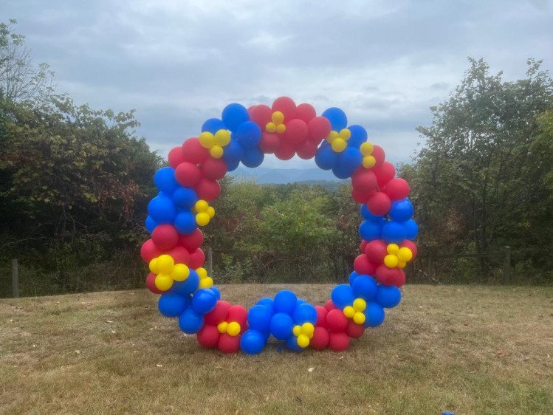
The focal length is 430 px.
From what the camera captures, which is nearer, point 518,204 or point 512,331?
point 512,331

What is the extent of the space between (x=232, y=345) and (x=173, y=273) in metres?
1.23

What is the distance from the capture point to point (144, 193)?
45.5ft

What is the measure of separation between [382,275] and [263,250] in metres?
8.02

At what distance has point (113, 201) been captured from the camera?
13.4 m

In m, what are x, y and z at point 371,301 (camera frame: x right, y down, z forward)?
(1.26, 1.26, 5.78)

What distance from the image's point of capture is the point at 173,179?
5.35 metres

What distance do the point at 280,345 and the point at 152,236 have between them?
224 centimetres

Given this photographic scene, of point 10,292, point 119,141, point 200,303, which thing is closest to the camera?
point 200,303

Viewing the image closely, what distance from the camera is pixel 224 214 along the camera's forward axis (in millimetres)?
17201

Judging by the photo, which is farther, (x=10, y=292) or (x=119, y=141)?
(x=119, y=141)

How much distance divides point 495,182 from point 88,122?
41.5ft

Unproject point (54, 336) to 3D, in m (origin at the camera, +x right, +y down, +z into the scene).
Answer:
(-3.25, 1.88, 6.32)

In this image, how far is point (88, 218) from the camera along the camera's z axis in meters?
13.5

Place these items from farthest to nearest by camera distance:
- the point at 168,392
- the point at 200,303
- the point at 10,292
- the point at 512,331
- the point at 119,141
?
the point at 119,141 → the point at 10,292 → the point at 512,331 → the point at 200,303 → the point at 168,392

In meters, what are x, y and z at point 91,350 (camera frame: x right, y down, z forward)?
(-2.42, 1.87, 5.68)

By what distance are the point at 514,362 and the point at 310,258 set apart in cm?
777

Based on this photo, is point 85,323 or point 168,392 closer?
point 168,392

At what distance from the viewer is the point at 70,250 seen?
12.7 metres

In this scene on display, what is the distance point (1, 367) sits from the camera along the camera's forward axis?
502 cm

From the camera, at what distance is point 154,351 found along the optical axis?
557 cm

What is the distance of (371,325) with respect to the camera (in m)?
5.75

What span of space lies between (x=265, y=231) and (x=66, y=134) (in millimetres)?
6622
